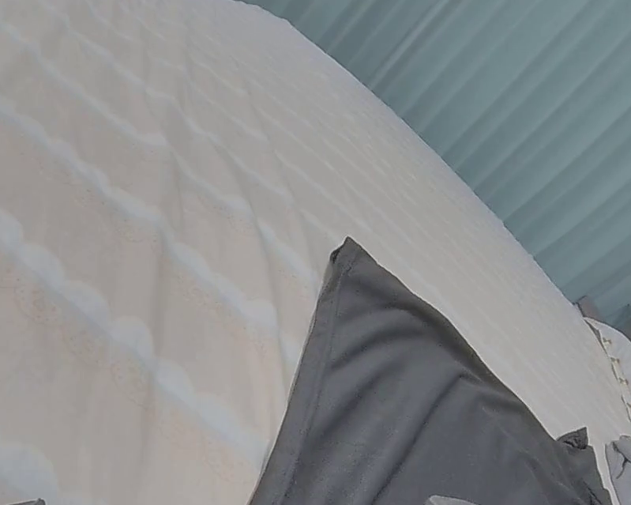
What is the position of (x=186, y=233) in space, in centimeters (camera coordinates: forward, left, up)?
(25.3, 8.1, 1.3)

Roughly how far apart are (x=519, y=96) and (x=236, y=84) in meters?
1.335

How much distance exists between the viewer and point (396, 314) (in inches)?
14.18

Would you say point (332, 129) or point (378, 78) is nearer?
point (332, 129)

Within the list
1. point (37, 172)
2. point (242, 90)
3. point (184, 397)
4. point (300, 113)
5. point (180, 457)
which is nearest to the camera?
point (180, 457)

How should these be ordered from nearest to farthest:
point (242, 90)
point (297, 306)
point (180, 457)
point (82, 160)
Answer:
point (180, 457) → point (82, 160) → point (297, 306) → point (242, 90)

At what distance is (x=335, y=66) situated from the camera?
118.9 centimetres

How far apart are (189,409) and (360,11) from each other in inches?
63.77

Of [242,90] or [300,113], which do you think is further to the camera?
[300,113]

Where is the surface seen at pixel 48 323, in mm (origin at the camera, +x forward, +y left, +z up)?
(151, 114, -29)

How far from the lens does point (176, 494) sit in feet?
0.473

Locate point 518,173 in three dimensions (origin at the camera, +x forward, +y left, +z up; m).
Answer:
(1.577, -0.797, 0.317)

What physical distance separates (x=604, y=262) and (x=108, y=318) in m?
1.990

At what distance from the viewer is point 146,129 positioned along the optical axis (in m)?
0.305

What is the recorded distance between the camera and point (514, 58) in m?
1.414

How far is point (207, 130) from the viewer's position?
36.9 cm

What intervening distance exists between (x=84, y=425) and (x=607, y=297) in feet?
6.928

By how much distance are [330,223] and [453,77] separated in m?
1.344

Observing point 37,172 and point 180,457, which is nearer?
point 180,457

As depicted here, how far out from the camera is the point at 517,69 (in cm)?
142.6

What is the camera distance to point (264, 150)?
16.67 inches

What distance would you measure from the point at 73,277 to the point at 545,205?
1.781m

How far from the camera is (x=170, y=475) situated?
0.486 ft
